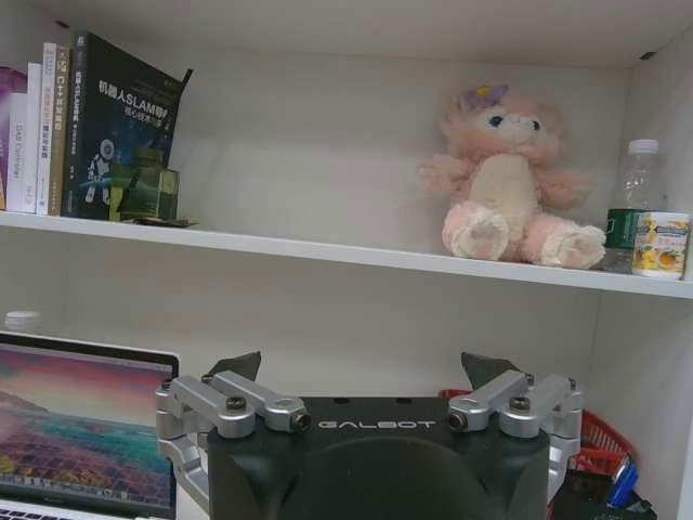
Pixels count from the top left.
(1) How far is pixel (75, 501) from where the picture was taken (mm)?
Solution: 487 millimeters
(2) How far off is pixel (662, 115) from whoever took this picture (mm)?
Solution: 583 millimeters
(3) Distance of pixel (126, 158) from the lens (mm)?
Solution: 671 millimeters
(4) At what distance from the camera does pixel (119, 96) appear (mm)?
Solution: 643 millimeters
